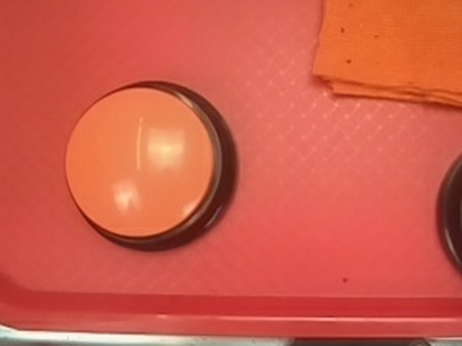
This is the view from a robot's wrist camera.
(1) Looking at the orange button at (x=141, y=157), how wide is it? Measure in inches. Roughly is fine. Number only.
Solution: 3
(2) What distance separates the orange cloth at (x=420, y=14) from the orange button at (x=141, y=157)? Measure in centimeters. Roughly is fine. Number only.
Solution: 16
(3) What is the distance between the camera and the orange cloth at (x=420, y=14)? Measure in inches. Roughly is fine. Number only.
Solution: 11
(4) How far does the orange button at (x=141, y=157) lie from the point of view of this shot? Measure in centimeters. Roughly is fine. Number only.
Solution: 26
